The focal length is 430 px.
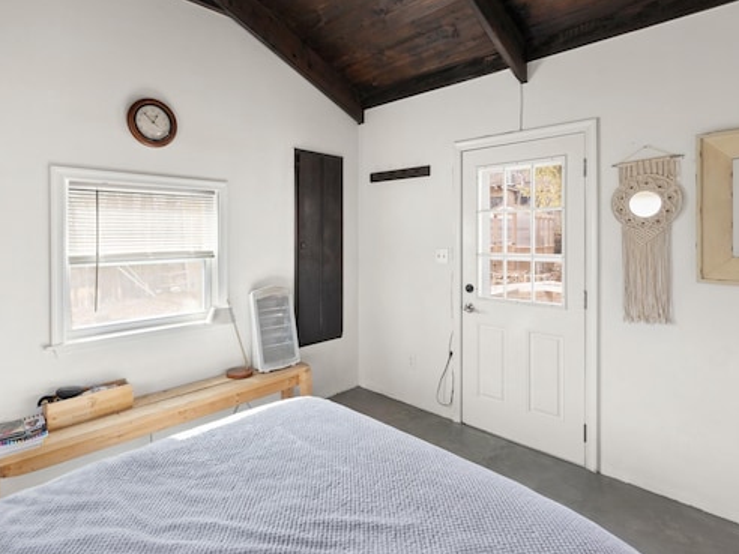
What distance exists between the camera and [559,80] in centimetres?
282

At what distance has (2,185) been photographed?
215cm

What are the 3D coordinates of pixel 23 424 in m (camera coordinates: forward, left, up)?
(2.09, 1.72, -0.73)

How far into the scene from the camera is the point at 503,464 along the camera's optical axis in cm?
286

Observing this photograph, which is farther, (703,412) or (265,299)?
(265,299)

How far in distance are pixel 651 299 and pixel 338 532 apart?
7.28 ft

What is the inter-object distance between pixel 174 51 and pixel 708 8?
306 cm

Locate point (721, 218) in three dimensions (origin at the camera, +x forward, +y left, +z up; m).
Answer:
(2.29, -1.78, 0.30)

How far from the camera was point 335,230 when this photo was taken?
389cm

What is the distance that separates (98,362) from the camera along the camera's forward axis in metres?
2.53

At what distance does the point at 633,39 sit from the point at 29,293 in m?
3.66

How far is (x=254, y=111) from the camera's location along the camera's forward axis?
3.23 meters

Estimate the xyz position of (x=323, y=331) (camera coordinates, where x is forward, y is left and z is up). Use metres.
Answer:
(3.81, 0.41, -0.47)

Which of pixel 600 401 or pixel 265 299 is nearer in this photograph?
pixel 600 401

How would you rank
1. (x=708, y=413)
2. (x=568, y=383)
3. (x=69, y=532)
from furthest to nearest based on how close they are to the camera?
(x=568, y=383)
(x=708, y=413)
(x=69, y=532)

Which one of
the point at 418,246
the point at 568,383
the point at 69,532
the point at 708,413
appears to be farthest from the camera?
the point at 418,246

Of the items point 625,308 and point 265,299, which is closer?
point 625,308

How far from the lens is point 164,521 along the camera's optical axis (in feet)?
3.91

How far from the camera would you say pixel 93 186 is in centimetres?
247

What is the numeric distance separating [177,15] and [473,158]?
2266 millimetres

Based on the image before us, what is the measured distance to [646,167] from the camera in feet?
8.19

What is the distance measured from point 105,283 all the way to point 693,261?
11.0ft

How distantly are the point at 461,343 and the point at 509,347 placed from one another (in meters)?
0.39
